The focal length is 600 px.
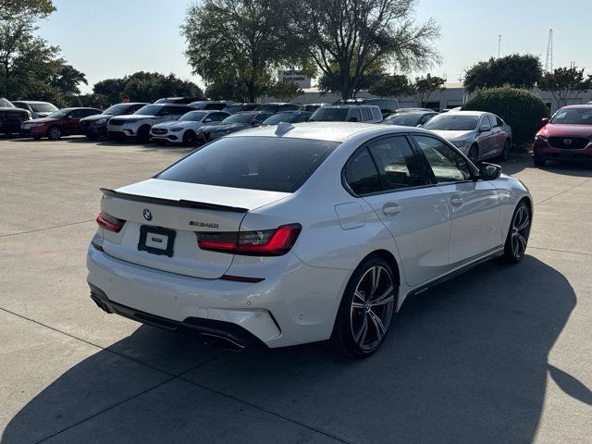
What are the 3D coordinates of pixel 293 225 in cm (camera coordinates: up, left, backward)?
(-2, 1, -356)

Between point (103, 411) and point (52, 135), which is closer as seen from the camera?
point (103, 411)

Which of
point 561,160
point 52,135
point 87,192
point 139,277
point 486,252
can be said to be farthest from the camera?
point 52,135

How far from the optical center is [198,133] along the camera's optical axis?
2355cm

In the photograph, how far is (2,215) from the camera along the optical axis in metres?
8.98

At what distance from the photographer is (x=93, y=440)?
124 inches

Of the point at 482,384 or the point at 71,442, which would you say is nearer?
the point at 71,442

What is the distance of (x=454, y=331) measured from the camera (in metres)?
4.65

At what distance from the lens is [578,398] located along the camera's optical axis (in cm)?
361

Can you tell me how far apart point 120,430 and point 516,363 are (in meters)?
2.62

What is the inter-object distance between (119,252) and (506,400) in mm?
2608

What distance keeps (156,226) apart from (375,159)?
172 cm

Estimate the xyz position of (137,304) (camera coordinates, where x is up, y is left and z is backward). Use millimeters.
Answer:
(-520, 997, -3740)

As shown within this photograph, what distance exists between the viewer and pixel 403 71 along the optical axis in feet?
121

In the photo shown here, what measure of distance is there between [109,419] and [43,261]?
11.8ft

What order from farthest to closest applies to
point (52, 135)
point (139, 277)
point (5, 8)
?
point (5, 8) → point (52, 135) → point (139, 277)

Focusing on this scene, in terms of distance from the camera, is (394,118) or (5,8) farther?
(5,8)

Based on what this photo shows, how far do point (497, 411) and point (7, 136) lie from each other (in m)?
30.0

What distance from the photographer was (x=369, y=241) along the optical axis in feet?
13.1

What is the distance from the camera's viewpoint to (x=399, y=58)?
36.3 metres

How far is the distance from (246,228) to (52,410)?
1.54m

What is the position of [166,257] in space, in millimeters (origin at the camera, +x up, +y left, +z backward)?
(-220, 798, -3680)

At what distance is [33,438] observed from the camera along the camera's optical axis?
316 cm
